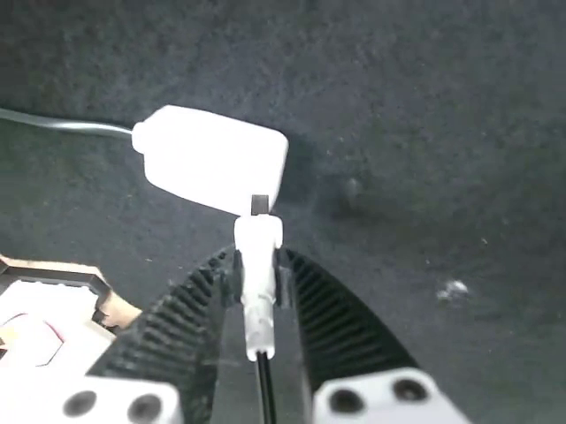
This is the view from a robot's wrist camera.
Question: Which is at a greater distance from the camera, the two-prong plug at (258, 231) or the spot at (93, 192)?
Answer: The spot at (93, 192) is further away.

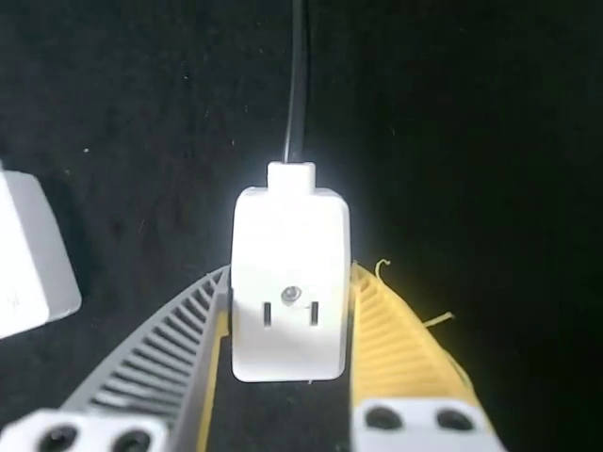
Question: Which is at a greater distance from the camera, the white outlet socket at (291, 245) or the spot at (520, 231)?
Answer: The spot at (520, 231) is further away.

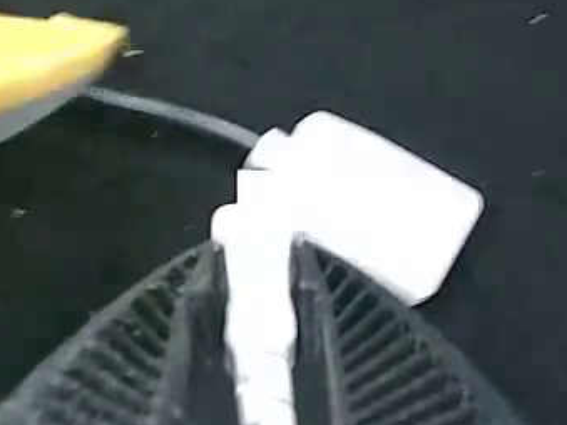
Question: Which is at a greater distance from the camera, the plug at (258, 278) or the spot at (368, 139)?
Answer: The spot at (368, 139) is further away.

